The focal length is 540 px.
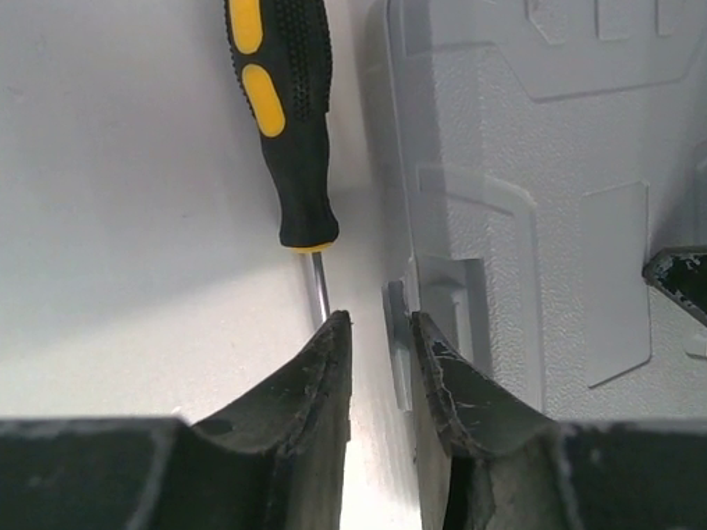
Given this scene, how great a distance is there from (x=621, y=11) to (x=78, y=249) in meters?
0.17

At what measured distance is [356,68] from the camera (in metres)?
0.17

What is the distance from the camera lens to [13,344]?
14.4cm

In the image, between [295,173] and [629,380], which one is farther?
[629,380]

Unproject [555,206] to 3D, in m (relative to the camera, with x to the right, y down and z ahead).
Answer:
(0.059, -0.017, 0.154)

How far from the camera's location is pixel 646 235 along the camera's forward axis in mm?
172

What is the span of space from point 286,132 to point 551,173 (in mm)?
75

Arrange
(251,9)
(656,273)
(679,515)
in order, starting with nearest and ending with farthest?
(679,515), (251,9), (656,273)

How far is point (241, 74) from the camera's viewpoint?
14.1cm

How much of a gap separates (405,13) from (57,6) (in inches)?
3.37

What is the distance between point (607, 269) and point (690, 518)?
15.1cm

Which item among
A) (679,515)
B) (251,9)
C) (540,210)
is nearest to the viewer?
(679,515)

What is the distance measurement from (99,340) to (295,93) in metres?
0.09

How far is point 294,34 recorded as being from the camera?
5.27 inches

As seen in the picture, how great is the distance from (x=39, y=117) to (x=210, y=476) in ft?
0.42

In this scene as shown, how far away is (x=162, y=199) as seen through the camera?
6.00 inches

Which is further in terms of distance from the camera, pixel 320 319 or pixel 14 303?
pixel 320 319

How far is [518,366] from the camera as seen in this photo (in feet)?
0.52

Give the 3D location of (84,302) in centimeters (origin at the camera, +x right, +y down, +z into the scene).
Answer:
(-7.2, 1.0, 14.9)

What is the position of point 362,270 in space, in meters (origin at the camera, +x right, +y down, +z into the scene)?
(0.003, 0.002, 0.183)

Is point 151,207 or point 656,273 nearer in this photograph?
point 151,207

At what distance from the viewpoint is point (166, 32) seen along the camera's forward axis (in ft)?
0.48

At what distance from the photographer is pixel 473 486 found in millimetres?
47
